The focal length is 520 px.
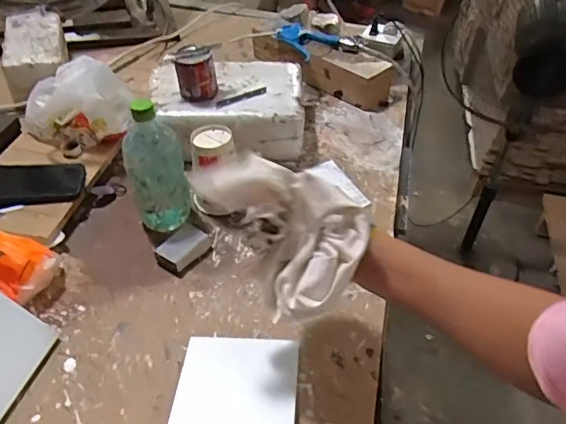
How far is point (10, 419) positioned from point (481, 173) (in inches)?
69.68

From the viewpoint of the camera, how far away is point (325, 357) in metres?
0.629

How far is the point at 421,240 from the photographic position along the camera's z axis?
1.736 meters

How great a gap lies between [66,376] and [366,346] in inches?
14.35

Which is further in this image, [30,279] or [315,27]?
[315,27]

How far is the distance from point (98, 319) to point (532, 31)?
976 millimetres

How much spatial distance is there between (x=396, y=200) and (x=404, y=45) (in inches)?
20.42

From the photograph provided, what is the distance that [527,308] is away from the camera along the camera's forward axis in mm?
467

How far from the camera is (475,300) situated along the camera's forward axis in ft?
1.603

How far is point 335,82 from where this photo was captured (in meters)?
1.037

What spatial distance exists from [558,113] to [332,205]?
4.841 ft

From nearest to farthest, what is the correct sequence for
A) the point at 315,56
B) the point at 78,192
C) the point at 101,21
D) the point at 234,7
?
1. the point at 78,192
2. the point at 315,56
3. the point at 101,21
4. the point at 234,7

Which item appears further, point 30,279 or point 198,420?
point 30,279

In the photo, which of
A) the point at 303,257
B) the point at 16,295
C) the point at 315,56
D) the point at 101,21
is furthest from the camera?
the point at 101,21

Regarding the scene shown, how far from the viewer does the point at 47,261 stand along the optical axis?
69.9 centimetres

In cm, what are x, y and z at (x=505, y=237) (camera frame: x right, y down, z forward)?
(79.8, 9.2, 184.1)

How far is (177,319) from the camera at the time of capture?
2.220 feet

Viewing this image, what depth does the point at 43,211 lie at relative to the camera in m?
0.774

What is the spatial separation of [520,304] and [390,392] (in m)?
1.051

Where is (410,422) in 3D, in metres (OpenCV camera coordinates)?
(0.342, 0.565, 1.378)

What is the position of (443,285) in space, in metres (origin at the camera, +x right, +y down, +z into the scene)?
(0.155, 0.071, 0.498)

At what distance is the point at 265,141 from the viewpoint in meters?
0.875

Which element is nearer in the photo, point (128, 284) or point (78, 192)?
point (128, 284)
